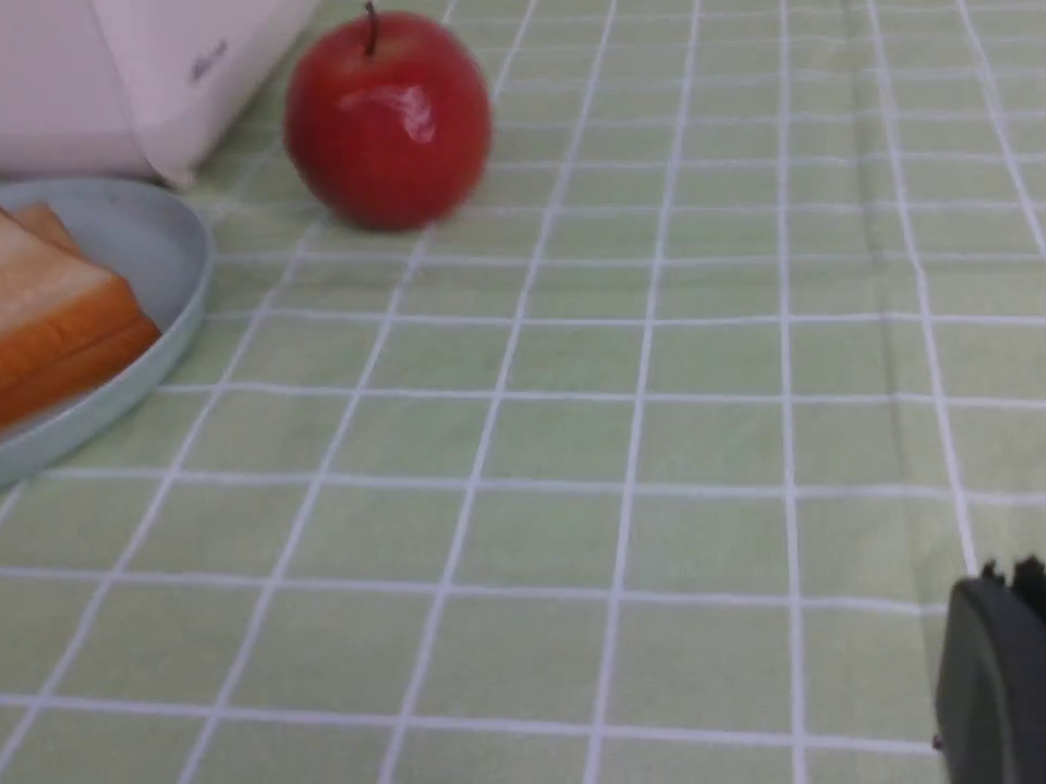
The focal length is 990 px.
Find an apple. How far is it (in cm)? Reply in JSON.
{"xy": [388, 121], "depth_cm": 36.4}
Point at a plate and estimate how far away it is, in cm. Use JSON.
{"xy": [159, 273], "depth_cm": 38.9}
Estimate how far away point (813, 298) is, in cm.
35.9
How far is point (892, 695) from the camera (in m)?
0.241
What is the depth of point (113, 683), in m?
0.258
